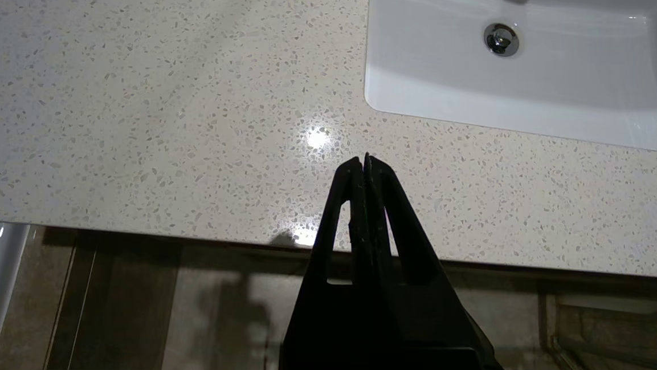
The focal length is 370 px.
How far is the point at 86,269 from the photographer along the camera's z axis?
0.56m

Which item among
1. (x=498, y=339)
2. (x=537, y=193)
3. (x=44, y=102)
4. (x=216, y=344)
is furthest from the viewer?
(x=498, y=339)

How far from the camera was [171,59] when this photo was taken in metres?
0.32

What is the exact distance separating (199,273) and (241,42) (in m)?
0.87

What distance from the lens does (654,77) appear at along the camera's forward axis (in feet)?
1.80

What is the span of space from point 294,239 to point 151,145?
140 millimetres

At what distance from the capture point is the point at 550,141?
0.36 metres

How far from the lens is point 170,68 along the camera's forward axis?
32.1 centimetres

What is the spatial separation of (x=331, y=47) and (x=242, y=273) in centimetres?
86.4

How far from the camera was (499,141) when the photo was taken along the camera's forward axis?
13.88 inches

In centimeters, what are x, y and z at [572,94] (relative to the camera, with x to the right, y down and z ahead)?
(36.4, -13.6, 55.1)

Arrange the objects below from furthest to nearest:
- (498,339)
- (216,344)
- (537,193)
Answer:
1. (498,339)
2. (216,344)
3. (537,193)

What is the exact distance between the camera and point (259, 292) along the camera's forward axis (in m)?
1.07

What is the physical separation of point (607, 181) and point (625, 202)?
2.7 cm

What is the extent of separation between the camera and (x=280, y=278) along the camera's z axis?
3.547 feet

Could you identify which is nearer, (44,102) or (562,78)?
(44,102)

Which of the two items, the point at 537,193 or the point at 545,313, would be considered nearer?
the point at 537,193

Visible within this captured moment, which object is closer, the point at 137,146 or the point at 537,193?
the point at 137,146

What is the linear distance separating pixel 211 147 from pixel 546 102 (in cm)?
48.8

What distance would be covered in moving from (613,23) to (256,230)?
2.080 ft

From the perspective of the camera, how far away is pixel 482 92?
1.747 feet

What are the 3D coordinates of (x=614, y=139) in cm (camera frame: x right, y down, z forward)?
(41.3, -6.6, 53.0)

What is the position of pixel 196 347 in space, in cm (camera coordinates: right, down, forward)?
(-36.7, 45.0, 102.5)
